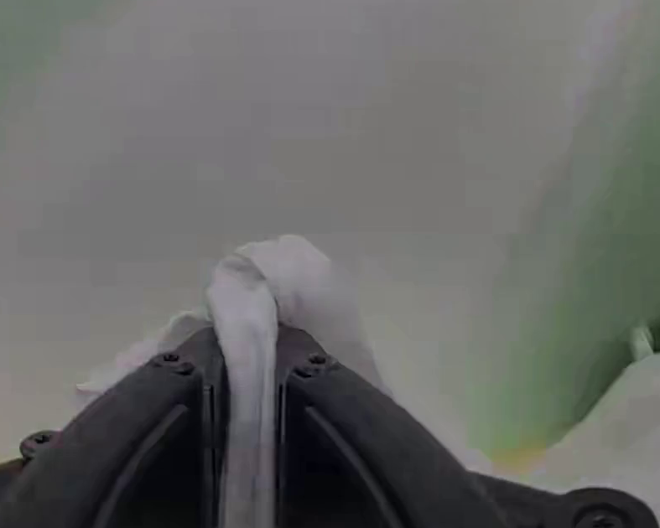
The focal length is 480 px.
Can you tell how far point 137,220 is from the camera? (Unit: centimeters) Return JSON.
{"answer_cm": 40.0}

In this picture, how far from the camera is point 552,191? (Unit: centimeters) Return JSON.
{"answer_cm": 50.5}

Calculate the distance from point 552,191 to point 137,220. (Unit: centimeters) Return JSON.
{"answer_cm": 43.7}

